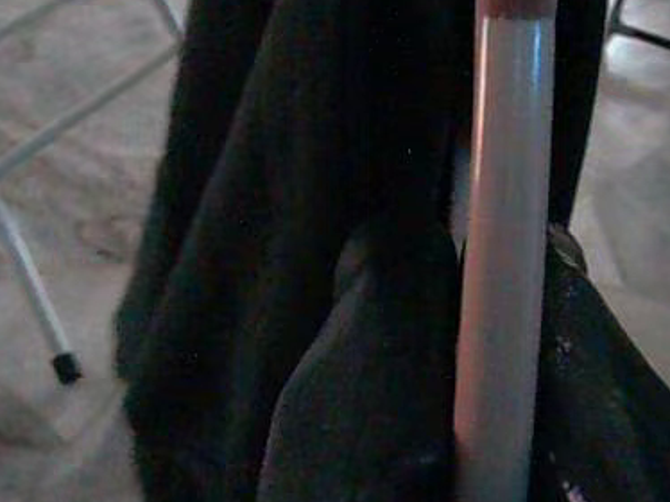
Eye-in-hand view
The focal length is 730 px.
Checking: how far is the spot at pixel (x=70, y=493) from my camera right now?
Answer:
~0.810m
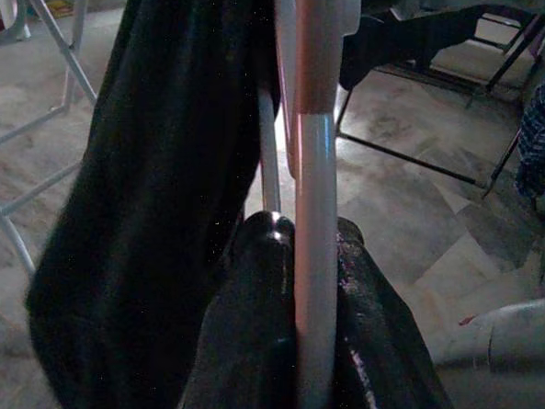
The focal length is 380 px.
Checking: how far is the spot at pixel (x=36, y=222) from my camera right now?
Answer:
~0.931m
